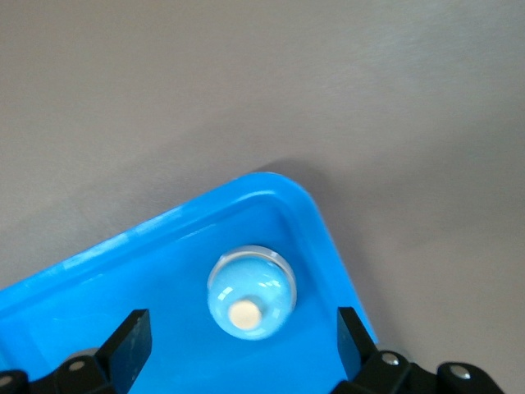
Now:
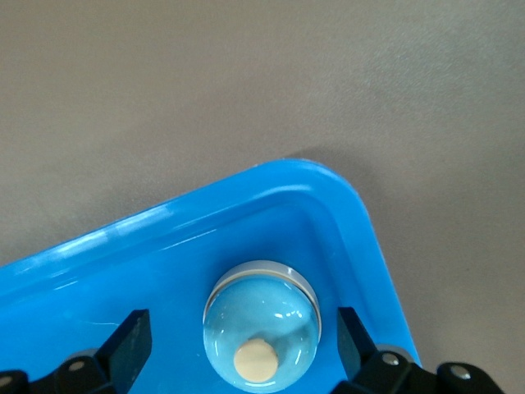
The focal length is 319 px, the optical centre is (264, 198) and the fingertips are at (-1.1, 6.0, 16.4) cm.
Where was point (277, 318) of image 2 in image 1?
[260, 286]
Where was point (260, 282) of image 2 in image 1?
[247, 261]
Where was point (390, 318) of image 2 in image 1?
[342, 289]
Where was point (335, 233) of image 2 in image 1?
[296, 224]
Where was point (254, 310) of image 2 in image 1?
[243, 280]
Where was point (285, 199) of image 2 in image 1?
[261, 199]
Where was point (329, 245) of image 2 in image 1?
[297, 232]
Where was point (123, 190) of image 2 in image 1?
[143, 200]
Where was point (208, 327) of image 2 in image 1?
[212, 294]
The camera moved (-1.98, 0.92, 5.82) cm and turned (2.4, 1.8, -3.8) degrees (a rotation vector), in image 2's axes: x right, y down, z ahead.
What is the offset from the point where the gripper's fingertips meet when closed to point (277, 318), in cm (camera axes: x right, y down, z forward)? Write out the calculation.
In image 1: (260, 286)
Lens distortion: small
With the camera's turn undone = (260, 286) rotated by (-2.4, -1.8, 3.8) degrees = (244, 300)
Parallax in x = 244 - 277 = -33 px
Pixels from centre = 244 - 264 = -20 px
Depth = (focal length * move right - pixels from centre * move ahead) / parallax = (319 * (-1.98) - (-20) * 5.82) / (-33) = (-631.62 - (-116.4)) / (-33) = -515.22 / (-33) = 15.6 cm
Right of the camera = (x - centre x) * depth / focal length = (277 - 264) * 15.6 / 319 = 0.6 cm
Down from the camera = (y - centre y) * depth / focal length = (318 - 198) * 15.6 / 319 = 5.9 cm
From the fingertips = (right, down, depth) - fingertips = (0.6, 5.9, 15.6) - (-1.1, 6.0, 16.4) = (1.7, -0.1, -0.8) cm
Between the fingers? yes
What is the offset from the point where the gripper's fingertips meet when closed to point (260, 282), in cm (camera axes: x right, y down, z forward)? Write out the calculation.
In image 1: (247, 261)
Lens distortion: small
With the camera's turn undone = (247, 261) rotated by (-2.4, -1.8, 3.8) degrees = (232, 274)
Parallax in x = 232 - 260 = -28 px
Pixels from centre = 232 - 264 = -32 px
Depth = (focal length * move right - pixels from centre * move ahead) / parallax = (319 * (-1.98) - (-32) * 5.82) / (-28) = (-631.62 - (-186.24)) / (-28) = -445.38 / (-28) = 15.9 cm
Right of the camera = (x - centre x) * depth / focal length = (260 - 264) * 15.9 / 319 = -0.2 cm
Down from the camera = (y - centre y) * depth / focal length = (282 - 198) * 15.9 / 319 = 4.2 cm
From the fingertips = (right, down, depth) - fingertips = (-0.2, 4.2, 15.9) - (-1.1, 6.0, 16.4) = (0.9, -1.8, -0.5) cm
Between the fingers? maybe
